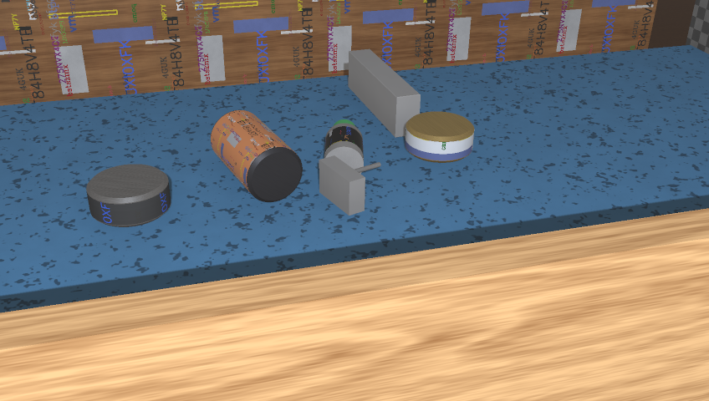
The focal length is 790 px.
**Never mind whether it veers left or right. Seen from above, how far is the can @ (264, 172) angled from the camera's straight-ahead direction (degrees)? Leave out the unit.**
29

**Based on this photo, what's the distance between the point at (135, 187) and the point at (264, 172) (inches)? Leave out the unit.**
5.4

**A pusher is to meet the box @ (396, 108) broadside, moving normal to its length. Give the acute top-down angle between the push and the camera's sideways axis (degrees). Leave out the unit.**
20

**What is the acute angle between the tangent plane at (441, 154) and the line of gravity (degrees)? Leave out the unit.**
0

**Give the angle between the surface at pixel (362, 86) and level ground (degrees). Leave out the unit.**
90

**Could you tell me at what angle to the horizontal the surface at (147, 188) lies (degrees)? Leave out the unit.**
2

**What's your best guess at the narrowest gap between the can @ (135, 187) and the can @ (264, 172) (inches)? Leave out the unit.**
2.8

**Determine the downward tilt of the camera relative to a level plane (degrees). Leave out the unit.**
30

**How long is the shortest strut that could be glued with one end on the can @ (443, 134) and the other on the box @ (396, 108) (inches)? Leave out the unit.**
0.2

